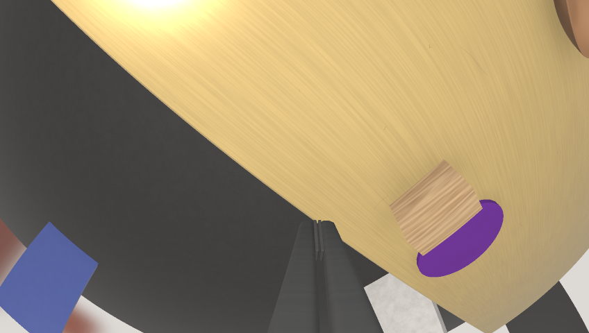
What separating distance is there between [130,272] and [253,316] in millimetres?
1211

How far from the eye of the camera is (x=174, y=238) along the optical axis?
1.37 meters

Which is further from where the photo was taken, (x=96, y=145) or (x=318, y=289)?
(x=318, y=289)

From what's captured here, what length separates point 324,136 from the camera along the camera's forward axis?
0.11 metres

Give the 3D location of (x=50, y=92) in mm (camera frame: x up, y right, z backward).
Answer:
(450, -1485, -837)

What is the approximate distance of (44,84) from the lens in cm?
80.7

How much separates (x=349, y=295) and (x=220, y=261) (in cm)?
160.2

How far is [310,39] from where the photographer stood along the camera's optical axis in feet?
0.29

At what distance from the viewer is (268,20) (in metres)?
0.08

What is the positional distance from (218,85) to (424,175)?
0.12m

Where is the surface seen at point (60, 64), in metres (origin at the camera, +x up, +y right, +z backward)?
(0.572, -1.317, -0.771)

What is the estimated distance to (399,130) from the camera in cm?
10.8

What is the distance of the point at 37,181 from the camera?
1.15 m

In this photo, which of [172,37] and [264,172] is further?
[264,172]

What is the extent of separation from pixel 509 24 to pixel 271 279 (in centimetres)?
176.8

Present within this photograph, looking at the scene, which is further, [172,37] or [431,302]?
[431,302]

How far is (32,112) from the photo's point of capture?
0.88 m
